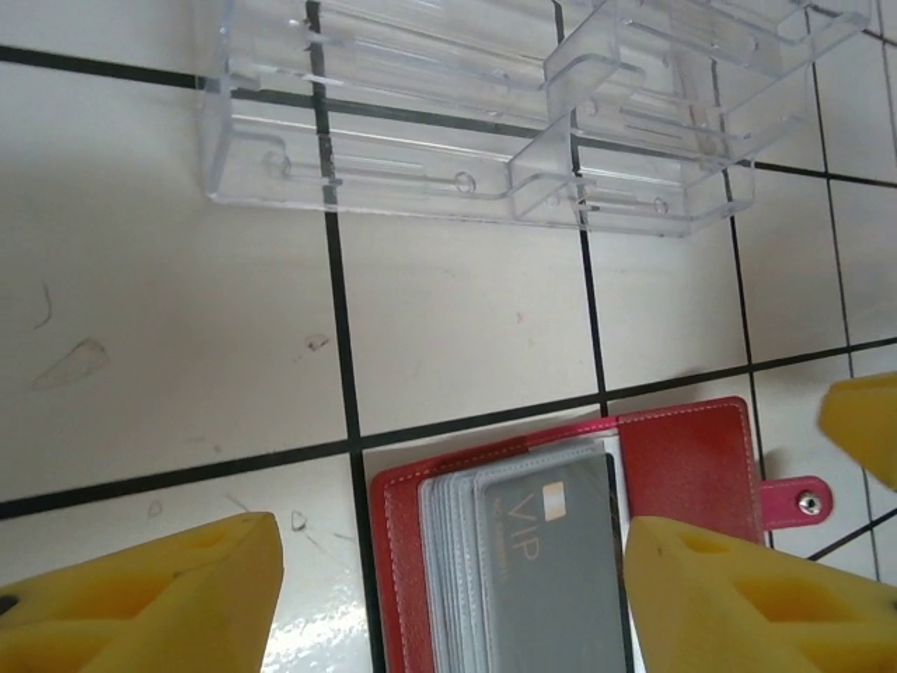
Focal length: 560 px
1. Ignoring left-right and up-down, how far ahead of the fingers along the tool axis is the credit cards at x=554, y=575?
56 mm
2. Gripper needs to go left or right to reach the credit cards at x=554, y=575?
Right
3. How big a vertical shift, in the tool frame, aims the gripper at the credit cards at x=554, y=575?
Down 74 mm
